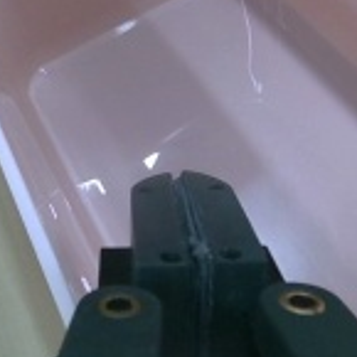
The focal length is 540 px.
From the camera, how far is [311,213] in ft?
0.74

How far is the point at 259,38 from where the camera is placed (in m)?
0.28

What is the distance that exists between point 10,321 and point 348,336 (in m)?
0.18

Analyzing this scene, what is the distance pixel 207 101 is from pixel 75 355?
210 millimetres

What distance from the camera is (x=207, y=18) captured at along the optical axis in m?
0.29

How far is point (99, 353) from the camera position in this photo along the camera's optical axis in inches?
2.40

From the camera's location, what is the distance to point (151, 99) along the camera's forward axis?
26.6 cm

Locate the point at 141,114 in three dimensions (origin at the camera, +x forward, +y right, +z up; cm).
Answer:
(26.2, -1.9, 3.1)

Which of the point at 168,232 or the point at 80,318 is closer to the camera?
the point at 80,318

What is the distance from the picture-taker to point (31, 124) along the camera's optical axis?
263 millimetres

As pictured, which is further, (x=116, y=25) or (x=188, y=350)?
(x=116, y=25)

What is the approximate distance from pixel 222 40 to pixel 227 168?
7.6 cm

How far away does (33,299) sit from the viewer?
0.22 meters

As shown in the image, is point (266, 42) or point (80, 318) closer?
point (80, 318)

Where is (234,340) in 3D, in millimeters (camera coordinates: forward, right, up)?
(81, 8, -24)

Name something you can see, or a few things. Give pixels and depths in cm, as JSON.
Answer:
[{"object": "box", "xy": [350, 40], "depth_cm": 26.4}]

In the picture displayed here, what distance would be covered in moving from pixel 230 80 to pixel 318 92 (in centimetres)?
4.2

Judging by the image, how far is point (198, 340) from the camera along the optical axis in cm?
8.1
